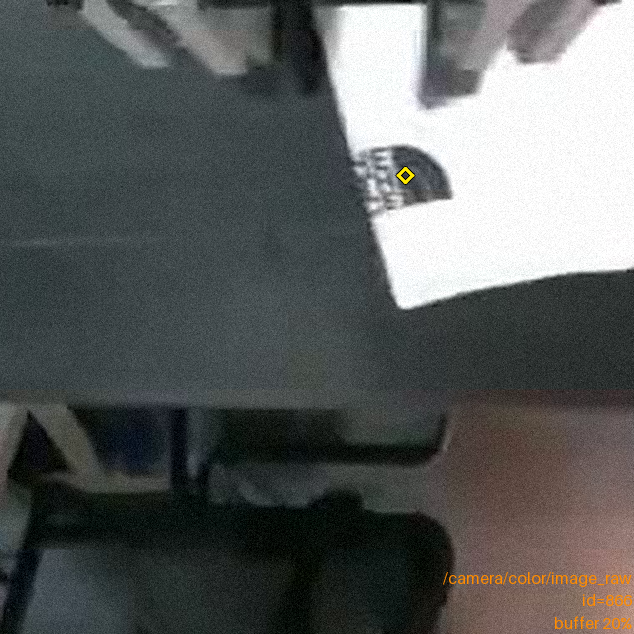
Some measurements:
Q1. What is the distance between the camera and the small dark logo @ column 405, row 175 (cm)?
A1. 23.8 centimetres

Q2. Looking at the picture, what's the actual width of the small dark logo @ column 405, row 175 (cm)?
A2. 2.4 centimetres

